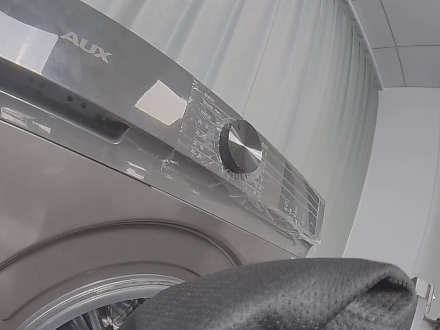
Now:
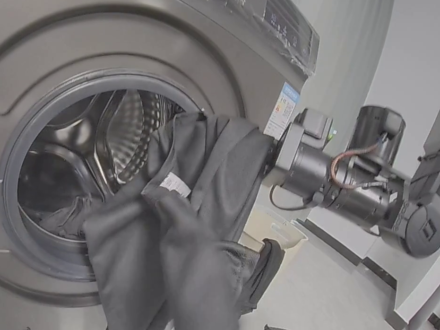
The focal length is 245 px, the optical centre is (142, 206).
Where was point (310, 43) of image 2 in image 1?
[316, 212]
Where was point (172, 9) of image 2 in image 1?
[192, 219]
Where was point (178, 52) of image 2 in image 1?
[194, 256]
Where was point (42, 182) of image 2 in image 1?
hidden
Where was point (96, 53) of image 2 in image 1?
[109, 264]
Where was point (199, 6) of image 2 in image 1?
[218, 210]
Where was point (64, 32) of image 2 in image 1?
[78, 245]
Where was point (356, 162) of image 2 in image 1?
moved
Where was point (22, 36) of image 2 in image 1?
[32, 249]
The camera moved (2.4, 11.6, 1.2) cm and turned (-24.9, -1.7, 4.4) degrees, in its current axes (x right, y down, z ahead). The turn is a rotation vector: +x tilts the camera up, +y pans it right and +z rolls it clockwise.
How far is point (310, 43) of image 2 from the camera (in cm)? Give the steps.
Same point in image 1: (316, 212)
Lens distortion: too large to triangulate
Depth by eye ≈ 33.3 cm
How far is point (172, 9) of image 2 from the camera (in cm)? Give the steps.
Same point in image 1: (192, 219)
Lens distortion: too large to triangulate
Depth by eye ≈ 22.4 cm
